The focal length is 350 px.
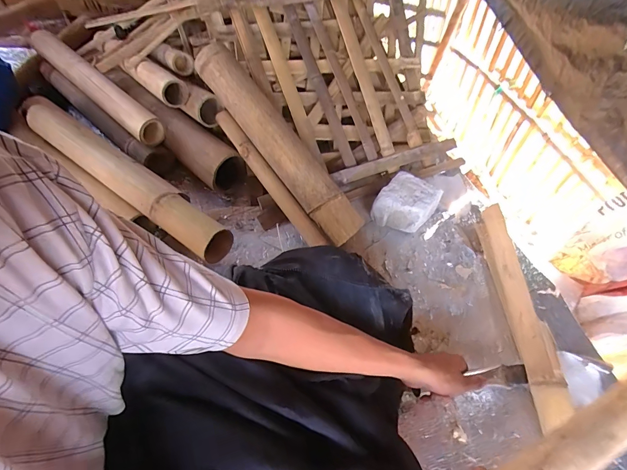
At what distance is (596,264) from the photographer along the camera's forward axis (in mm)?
1139

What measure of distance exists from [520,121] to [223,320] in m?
1.736

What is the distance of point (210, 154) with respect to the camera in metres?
0.772

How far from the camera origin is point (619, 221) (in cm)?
106.2

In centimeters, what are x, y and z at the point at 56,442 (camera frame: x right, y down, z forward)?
(-20.4, 16.5, 27.5)

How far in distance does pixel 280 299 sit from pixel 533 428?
1.618ft

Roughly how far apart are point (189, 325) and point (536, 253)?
1.458m

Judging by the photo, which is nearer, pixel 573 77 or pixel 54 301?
pixel 54 301

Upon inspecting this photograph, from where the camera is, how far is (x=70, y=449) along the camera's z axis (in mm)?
294

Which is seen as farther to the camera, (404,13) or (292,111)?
(404,13)

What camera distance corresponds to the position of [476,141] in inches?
75.59

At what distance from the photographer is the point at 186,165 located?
80.6 centimetres

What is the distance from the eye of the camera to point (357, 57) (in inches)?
36.49

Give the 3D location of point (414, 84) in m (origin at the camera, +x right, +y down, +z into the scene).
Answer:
(0.294, -0.440, 1.010)

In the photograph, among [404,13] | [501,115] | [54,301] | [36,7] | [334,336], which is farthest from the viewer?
[501,115]

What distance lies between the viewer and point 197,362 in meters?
0.400

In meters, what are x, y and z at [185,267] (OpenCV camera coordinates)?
(-0.116, 0.030, 0.315)

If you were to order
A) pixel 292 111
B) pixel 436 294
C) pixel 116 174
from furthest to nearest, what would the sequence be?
pixel 292 111 → pixel 436 294 → pixel 116 174

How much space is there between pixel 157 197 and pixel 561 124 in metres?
1.583

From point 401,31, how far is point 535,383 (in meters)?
0.913

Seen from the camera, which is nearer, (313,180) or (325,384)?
(325,384)

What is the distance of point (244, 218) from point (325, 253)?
0.321m

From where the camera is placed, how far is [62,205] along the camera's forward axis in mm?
213
